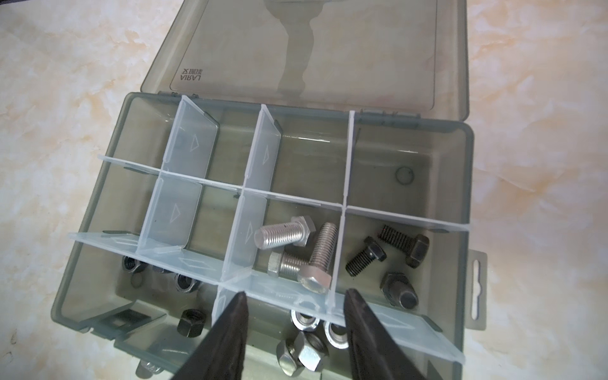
Is the open organizer case at pixel <95, 210> positioned to the left or right of the gripper in this frame?
Answer:
Left
Is it an upward or downward move in the gripper's image to point at the smoky lid at pixel <329, 49>?
Answer:
Up
At what distance from the camera does the smoky lid at pixel <329, 49> appear?
Answer:
~8.9 inches
find the forward offset of the open organizer case at pixel <95, 210> from the fingertips along the approach axis
Answer:
~3.8 inches
Say whether the arm needs to shift left or right to align with the smoky lid at pixel <329, 49>.
Answer:
Right
